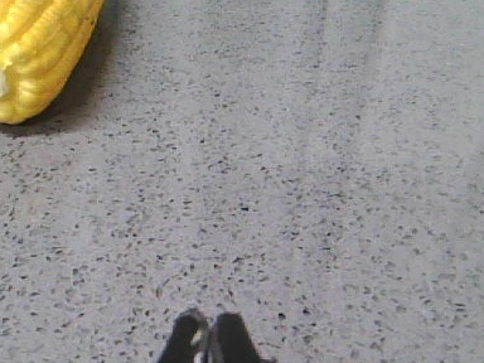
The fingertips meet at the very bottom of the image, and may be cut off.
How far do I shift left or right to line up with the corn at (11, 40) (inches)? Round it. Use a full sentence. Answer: The left/right gap between the gripper fingers and the corn at (11, 40) measures 3 inches to the left.
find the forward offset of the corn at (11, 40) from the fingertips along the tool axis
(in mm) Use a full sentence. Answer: The remaining forward travel before the fingers are even with the corn at (11, 40) is 133 millimeters.
